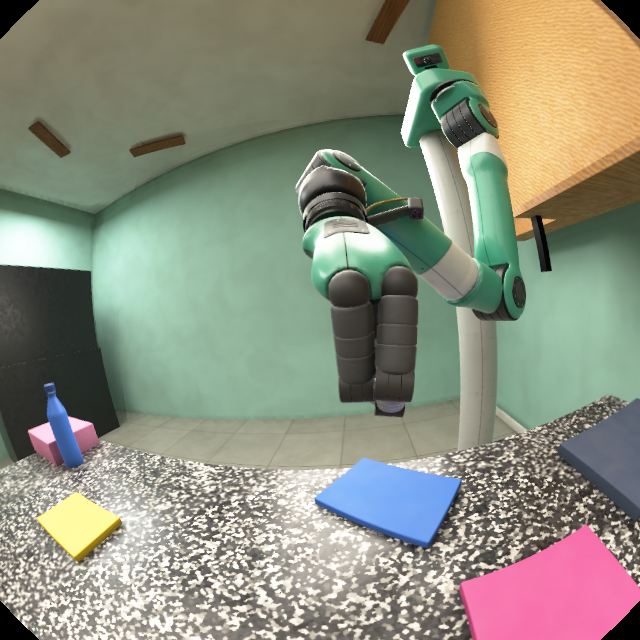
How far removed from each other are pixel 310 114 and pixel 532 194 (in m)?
2.195

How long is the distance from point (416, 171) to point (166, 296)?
2.863 meters

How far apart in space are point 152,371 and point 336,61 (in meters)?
3.604

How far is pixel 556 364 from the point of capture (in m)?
0.965

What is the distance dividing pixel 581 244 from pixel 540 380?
84.0 centimetres

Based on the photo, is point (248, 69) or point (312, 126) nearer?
point (248, 69)

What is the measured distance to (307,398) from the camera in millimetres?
2307

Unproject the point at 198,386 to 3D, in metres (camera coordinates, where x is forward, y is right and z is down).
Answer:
(2.458, -1.293, 0.708)

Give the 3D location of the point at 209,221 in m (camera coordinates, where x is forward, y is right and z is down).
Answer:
(2.325, -1.130, -1.008)

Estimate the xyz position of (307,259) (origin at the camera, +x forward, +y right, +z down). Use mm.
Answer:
(2223, -111, -535)

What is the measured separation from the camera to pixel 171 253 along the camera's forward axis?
7.896 ft

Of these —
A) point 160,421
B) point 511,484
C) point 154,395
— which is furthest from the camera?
point 154,395

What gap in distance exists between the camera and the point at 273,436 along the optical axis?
6.575 ft

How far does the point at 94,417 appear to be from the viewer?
1845mm

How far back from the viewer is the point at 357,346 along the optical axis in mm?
140

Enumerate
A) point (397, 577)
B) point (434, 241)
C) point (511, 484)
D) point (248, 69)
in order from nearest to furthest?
1. point (397, 577)
2. point (511, 484)
3. point (434, 241)
4. point (248, 69)

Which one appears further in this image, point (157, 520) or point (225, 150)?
point (225, 150)

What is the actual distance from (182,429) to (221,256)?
180.2cm

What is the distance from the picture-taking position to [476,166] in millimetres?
392

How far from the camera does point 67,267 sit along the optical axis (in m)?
2.166

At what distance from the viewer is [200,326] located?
2406 millimetres

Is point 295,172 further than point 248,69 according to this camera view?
Yes

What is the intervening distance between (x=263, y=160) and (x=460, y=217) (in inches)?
91.07
